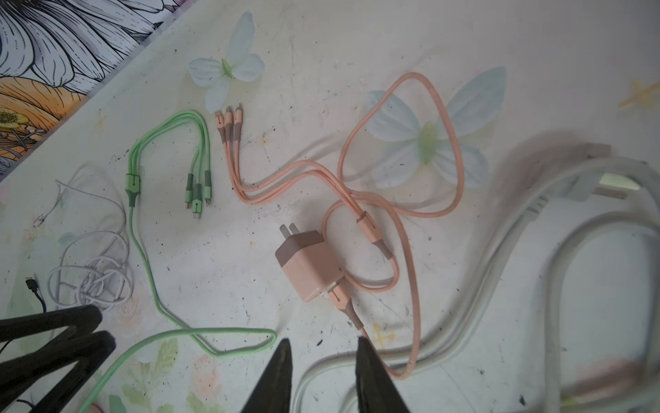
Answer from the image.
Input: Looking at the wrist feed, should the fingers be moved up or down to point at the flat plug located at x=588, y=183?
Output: up
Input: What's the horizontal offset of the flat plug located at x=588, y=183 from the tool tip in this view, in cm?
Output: right: 15.0
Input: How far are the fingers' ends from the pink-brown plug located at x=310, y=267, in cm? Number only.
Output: 8.1
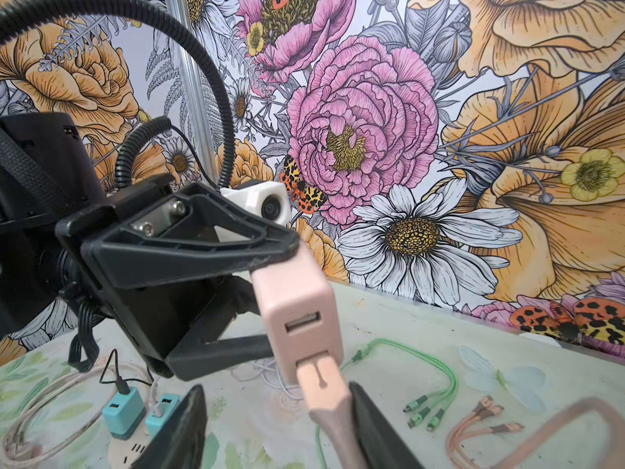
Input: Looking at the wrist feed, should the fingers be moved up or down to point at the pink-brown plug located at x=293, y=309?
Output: up
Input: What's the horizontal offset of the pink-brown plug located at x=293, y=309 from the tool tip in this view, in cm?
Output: right: 0.5
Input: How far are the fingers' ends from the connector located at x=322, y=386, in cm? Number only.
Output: 1.8
